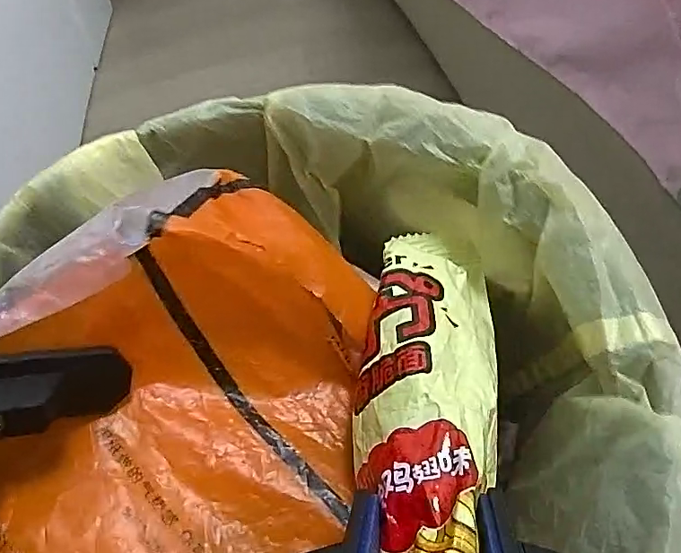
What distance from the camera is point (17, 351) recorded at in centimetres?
11.8

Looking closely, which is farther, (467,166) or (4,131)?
(4,131)

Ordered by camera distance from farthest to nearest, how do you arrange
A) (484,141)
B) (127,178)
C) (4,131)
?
(4,131), (127,178), (484,141)

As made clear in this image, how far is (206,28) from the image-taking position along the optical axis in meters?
1.196

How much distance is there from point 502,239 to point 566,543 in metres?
0.082

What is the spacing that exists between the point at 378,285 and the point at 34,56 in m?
0.923

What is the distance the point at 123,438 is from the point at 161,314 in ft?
0.107

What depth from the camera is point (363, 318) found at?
146 mm

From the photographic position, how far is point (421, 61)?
100.7 centimetres

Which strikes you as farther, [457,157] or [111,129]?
[111,129]

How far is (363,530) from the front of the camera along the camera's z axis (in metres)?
0.098

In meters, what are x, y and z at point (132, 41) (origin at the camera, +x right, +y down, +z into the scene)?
(-0.521, -0.588, 1.214)

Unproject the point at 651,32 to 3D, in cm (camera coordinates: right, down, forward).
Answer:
(24.4, -21.6, 37.8)

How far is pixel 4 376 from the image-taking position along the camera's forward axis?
10.9 cm

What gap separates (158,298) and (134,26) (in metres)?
1.398

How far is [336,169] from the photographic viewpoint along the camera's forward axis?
0.178 m

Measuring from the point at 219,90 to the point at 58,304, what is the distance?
100.0 cm

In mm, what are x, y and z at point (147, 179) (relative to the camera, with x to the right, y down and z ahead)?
(-65, -34, 176)

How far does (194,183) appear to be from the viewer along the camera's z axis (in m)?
0.146

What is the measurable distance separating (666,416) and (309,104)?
0.137m

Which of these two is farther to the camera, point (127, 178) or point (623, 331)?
point (127, 178)

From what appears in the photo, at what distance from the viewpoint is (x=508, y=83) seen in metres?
0.682

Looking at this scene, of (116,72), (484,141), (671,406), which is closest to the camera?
(671,406)
